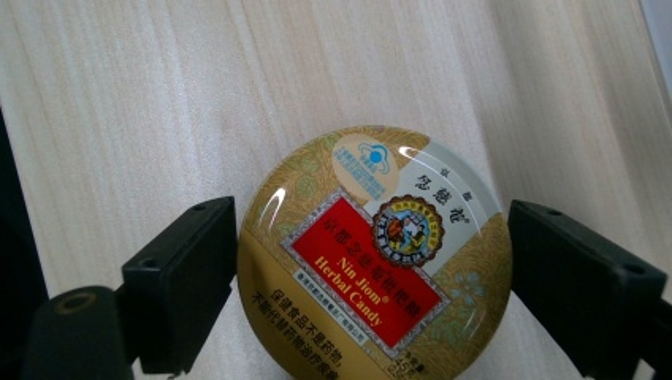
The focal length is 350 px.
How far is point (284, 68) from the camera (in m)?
0.111
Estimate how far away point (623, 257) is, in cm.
6.2
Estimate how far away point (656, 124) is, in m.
0.111
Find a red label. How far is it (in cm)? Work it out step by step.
Pixel: (385, 292)
Edge pixels: (315, 220), (416, 323)
Apparent size = sqrt((416 - 315)^2 + (323 - 220)^2) = 144 px
Physical size: about 3.6 cm
Depth = focal length * physical size / apparent size = 350 * 3.6 / 144 = 8.8 cm
